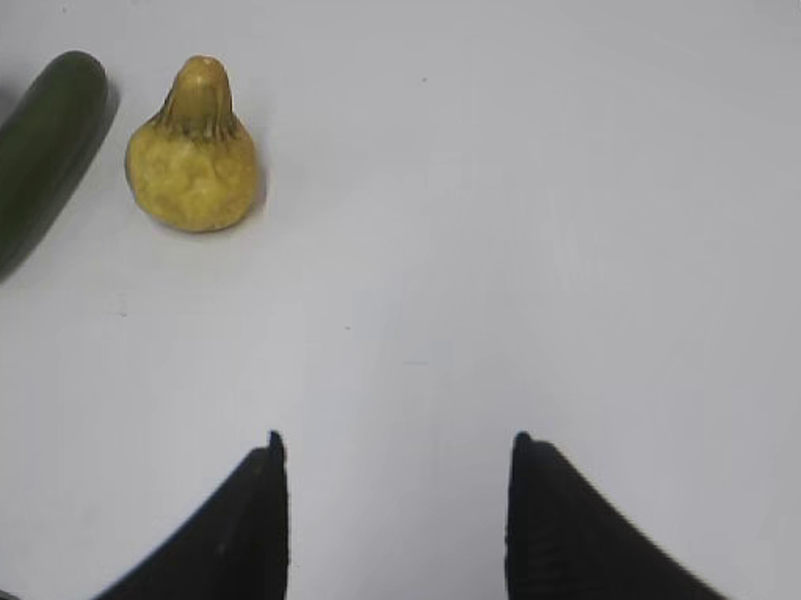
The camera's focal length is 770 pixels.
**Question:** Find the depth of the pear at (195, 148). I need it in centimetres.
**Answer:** 38.4 centimetres

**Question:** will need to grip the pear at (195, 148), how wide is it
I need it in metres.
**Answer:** 0.064 metres

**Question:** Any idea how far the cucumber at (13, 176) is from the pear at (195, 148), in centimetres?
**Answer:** 9.7 centimetres

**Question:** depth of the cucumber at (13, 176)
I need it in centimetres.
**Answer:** 39.6 centimetres

